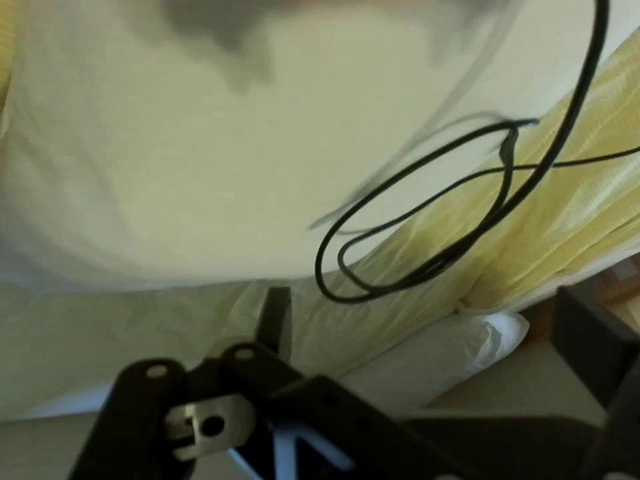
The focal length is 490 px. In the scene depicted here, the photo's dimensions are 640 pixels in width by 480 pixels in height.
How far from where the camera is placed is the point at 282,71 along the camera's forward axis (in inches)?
9.40

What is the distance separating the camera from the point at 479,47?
0.26 metres

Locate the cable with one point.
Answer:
(437, 266)

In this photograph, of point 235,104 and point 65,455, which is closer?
point 235,104

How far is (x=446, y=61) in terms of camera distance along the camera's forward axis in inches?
10.21

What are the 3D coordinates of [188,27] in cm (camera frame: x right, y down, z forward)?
(-5.6, -9.1, 21.1)

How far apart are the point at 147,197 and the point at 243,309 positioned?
657 mm

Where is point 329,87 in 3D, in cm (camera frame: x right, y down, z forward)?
(0.5, -7.9, 25.4)

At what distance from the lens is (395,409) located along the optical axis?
61.99 inches

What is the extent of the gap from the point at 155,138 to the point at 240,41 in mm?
73

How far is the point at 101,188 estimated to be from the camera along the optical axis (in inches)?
11.50

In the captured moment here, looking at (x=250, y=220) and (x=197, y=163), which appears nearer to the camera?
(x=197, y=163)

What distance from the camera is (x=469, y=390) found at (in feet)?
5.40

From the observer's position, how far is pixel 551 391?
1.50 metres

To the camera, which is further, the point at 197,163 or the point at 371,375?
the point at 371,375

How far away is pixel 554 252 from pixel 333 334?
537 millimetres

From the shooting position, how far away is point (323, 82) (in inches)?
9.84

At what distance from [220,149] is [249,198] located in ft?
0.17

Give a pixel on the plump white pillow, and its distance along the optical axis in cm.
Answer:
(171,167), 27.9 cm
